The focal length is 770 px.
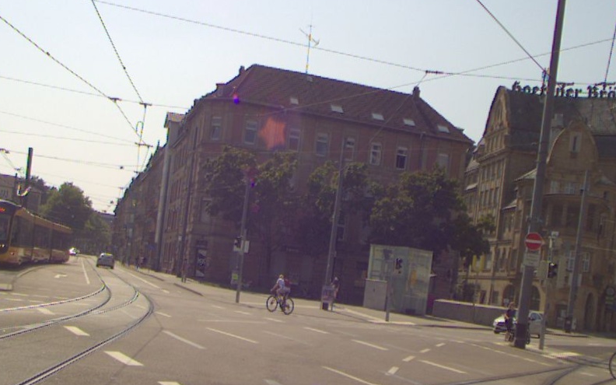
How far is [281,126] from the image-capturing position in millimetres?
68745

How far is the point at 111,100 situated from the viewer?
2092 centimetres

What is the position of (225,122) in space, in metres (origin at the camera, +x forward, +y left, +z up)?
(67.34, 7.27, 5.77)

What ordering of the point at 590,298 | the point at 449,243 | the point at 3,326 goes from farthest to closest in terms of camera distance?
the point at 590,298, the point at 449,243, the point at 3,326

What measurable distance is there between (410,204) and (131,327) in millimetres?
45243

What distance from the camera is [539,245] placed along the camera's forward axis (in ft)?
88.0

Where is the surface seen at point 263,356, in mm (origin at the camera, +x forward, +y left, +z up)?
(13222, 789, -2763)

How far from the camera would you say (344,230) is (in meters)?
70.0

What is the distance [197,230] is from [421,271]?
77.1ft

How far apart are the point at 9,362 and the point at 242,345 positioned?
609 centimetres

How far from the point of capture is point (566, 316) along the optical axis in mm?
74119

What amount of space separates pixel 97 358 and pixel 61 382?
2.29 meters

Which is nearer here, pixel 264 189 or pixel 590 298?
pixel 264 189

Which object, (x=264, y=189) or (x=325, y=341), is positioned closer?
(x=325, y=341)

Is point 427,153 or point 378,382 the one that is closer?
point 378,382

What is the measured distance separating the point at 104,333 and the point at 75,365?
4886mm

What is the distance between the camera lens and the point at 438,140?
2861 inches

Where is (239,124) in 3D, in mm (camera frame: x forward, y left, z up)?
(67473, 6058, 5598)

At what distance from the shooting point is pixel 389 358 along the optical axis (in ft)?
54.2

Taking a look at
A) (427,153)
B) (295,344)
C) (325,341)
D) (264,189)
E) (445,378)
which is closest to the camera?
(445,378)

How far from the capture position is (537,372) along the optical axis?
61.3ft

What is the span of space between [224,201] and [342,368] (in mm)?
44661

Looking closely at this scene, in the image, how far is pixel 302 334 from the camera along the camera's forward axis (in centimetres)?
1968
